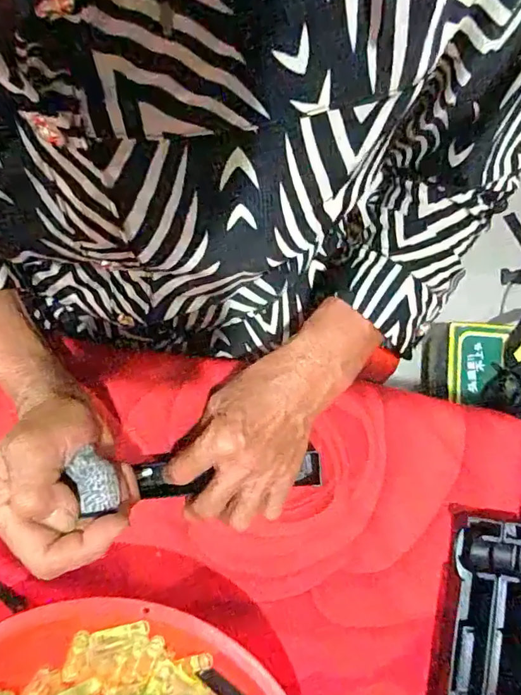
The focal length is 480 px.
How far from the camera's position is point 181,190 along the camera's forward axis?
220mm

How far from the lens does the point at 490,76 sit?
0.25 m

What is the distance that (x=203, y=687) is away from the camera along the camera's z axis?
0.991 feet

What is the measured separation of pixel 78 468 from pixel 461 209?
0.929 ft

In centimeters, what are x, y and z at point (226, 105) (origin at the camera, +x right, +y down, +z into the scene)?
(-1.2, -9.1, 19.6)

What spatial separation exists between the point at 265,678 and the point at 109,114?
28.3 centimetres

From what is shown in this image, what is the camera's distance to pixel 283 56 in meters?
0.19

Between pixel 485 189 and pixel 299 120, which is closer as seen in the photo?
pixel 299 120

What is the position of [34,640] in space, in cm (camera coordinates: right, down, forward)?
(-13.8, 18.0, 29.2)

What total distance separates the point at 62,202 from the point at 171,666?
28.5 cm

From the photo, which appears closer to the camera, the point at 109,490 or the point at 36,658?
the point at 109,490

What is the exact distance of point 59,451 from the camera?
0.25 m

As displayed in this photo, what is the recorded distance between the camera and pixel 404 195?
0.33m

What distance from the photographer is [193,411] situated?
1.199ft

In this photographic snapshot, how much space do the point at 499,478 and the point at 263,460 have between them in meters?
0.18

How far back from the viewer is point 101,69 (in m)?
0.18

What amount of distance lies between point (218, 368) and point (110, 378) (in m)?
0.08

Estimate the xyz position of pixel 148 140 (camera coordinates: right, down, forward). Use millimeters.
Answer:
(-43, -80, 201)

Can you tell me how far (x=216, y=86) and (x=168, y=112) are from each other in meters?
0.02

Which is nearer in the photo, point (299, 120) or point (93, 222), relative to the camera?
point (299, 120)

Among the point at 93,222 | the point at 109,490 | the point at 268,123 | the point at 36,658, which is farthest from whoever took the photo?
the point at 36,658

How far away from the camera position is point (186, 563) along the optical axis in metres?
0.34

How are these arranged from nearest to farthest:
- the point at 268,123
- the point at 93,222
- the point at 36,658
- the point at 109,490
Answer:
the point at 268,123
the point at 93,222
the point at 109,490
the point at 36,658
